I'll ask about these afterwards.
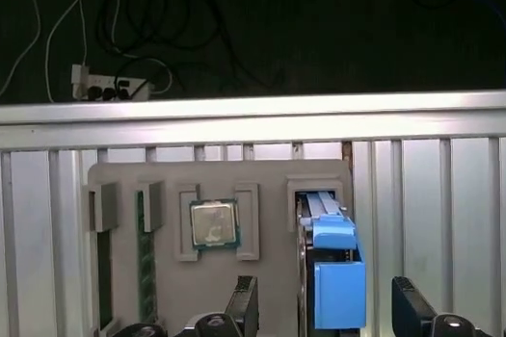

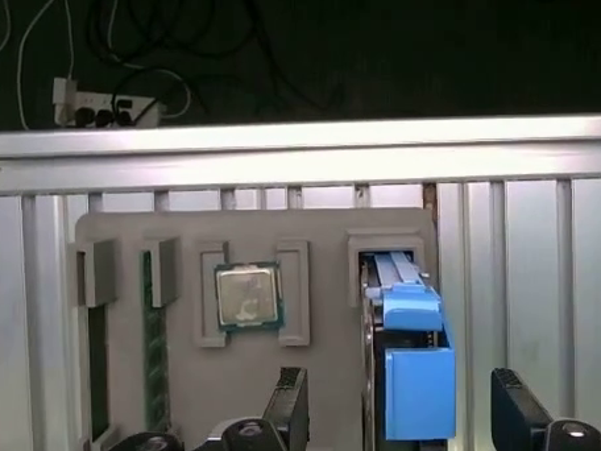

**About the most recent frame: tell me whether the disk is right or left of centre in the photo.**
right

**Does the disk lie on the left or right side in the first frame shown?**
right

